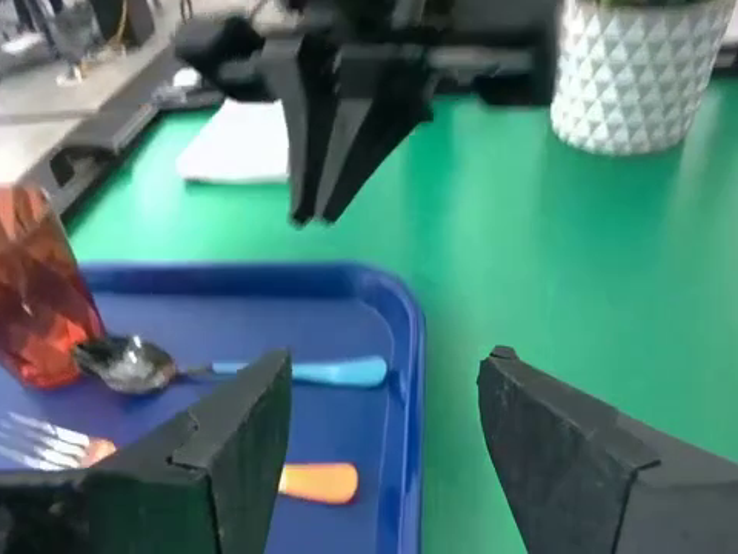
- A list of the two items meant to run from right to left was accidentally written left to right. Which item heads that mistaken list, the translucent reddish-brown textured plastic cup or the light-blue handle?
- the translucent reddish-brown textured plastic cup
- If the camera turned toward the translucent reddish-brown textured plastic cup and badly overshot, from which edge of the view would the translucent reddish-brown textured plastic cup leave, left or right?
- right
